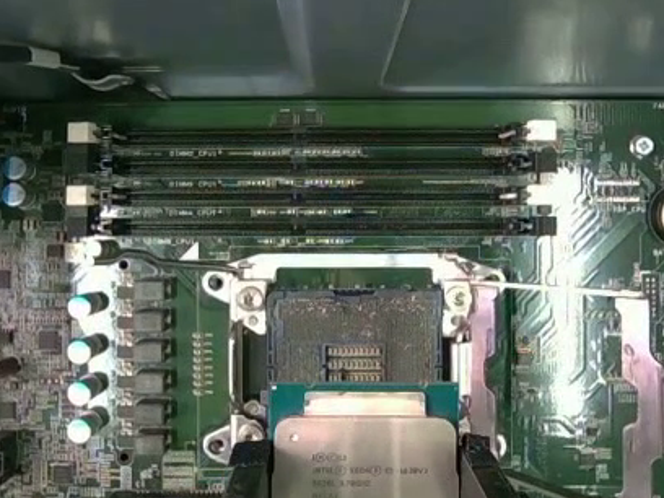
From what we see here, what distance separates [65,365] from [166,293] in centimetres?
4.4

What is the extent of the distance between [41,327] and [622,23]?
201 millimetres

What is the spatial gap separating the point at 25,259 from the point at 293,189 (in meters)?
0.10

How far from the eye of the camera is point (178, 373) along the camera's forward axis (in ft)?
0.73

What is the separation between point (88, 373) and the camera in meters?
0.22

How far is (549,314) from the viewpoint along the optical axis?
223 millimetres

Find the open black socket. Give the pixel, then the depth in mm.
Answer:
(355, 334), 220 mm

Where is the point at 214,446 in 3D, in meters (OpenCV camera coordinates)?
(-0.040, 0.067, 0.224)

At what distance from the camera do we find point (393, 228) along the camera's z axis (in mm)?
219

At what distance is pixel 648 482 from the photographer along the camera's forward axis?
0.577 ft

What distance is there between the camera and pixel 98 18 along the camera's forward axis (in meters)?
0.14

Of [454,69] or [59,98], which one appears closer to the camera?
[454,69]

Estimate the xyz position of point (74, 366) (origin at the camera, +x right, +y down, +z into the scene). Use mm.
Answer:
(-89, 41, 223)

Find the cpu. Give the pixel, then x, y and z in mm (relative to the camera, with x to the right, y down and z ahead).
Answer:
(363, 493), at (7, 57, 153)

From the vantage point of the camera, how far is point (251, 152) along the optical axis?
22.0cm

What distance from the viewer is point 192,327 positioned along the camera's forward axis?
223 millimetres

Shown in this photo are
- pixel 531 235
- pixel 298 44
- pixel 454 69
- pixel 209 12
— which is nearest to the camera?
pixel 209 12

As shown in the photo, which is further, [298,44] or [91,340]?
[91,340]

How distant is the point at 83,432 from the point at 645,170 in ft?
0.69
